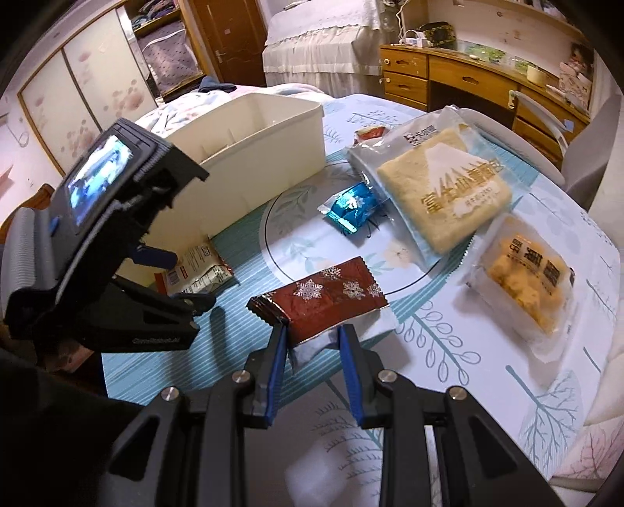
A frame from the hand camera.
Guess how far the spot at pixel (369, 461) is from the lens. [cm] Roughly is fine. Around 12 centimetres.
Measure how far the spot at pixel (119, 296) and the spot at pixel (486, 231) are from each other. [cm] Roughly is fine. Around 26 centimetres.
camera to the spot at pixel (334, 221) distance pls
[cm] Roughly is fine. Around 24 centimetres.
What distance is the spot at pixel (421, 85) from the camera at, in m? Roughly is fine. Around 0.90 metres.
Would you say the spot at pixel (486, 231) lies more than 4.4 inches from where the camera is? Yes.
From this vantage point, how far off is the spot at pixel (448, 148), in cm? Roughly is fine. Around 18 centimetres.
